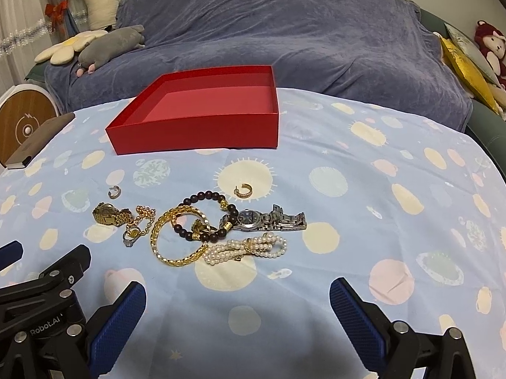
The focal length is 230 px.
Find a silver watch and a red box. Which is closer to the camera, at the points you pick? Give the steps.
Silver watch: pixel (250, 220), depth ≈ 20.7 cm
Red box: pixel (210, 108), depth ≈ 36.8 cm
Compare the depths: 20.7 < 36.8
Closer: silver watch
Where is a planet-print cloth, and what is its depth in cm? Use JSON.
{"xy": [238, 358], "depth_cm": 13.6}
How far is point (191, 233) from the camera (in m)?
0.20
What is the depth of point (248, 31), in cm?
87.1
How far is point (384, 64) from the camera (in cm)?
62.9
